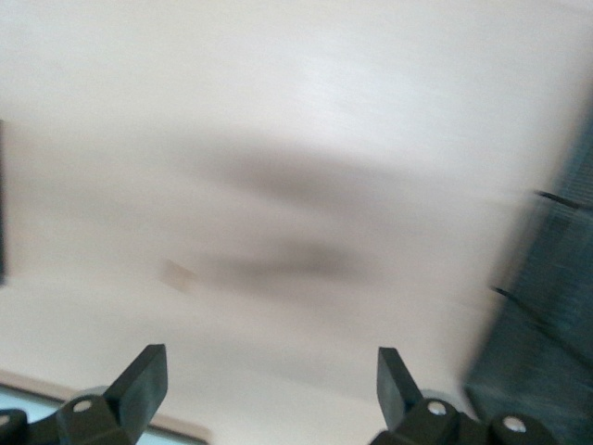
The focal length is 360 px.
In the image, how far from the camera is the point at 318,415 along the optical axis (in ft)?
1.188

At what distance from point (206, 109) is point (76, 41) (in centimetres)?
11.6

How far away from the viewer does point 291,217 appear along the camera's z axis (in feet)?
1.020

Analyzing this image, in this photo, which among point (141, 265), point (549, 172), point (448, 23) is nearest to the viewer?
point (448, 23)

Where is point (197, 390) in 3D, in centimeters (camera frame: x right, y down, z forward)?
(-10.3, 17.0, 36.3)

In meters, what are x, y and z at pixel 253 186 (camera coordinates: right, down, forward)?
(-0.039, -0.032, 0.306)

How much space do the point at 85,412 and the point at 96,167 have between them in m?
0.259

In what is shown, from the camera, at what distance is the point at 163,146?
302 mm

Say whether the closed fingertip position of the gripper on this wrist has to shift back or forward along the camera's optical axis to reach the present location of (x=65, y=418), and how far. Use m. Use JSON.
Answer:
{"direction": "back", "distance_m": 0.064}

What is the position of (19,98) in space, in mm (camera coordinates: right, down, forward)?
(-235, -105, 299)

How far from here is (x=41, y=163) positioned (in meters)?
0.312

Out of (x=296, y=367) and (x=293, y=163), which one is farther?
(x=296, y=367)

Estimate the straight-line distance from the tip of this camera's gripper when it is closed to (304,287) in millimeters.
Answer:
164

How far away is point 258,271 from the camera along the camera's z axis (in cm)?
32.6

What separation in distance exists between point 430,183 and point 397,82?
85 millimetres

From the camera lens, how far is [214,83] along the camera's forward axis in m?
0.287

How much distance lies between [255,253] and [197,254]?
0.053 metres

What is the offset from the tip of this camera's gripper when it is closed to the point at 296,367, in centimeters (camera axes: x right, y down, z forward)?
(0.8, 8.0, 18.5)

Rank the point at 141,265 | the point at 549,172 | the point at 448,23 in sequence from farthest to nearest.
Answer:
the point at 141,265
the point at 549,172
the point at 448,23

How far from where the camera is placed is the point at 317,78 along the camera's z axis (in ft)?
0.922

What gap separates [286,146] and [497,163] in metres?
0.171

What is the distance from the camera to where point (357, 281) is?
1.058 feet

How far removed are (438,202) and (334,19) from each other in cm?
16.7

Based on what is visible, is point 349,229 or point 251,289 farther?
point 251,289

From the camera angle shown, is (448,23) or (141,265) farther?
(141,265)

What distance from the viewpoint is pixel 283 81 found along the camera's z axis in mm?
283

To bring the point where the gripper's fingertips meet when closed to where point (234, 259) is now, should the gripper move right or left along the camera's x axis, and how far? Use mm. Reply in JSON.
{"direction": "left", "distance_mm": 47}
